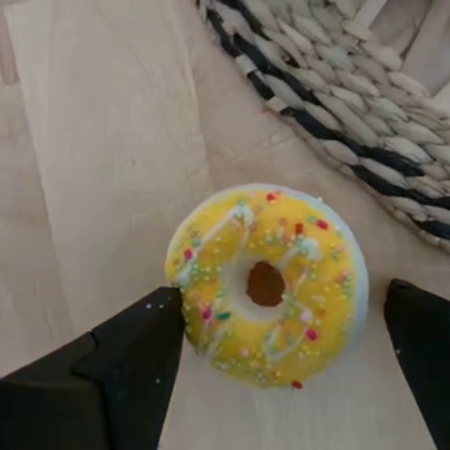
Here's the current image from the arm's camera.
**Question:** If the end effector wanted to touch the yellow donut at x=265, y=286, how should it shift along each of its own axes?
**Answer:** Left 0.7 centimetres / up 0.8 centimetres / back 1.0 centimetres

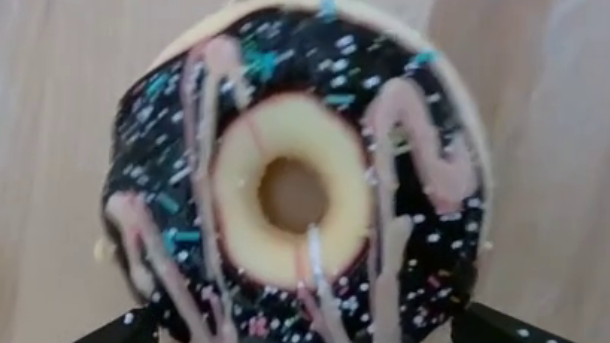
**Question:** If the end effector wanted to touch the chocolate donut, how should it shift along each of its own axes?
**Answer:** Left 0.2 centimetres / up 2.9 centimetres / forward 0.0 centimetres

